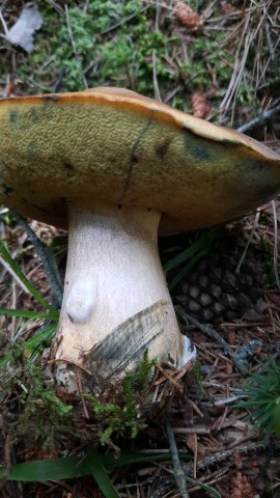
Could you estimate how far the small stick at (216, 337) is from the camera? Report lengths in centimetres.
35.2 cm

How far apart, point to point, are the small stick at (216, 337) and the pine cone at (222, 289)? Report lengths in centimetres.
3.0 cm

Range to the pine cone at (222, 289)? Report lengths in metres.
0.370 m

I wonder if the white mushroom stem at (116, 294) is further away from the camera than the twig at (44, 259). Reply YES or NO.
NO

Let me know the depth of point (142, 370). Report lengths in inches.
12.0 in

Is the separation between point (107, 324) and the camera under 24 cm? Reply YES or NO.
NO

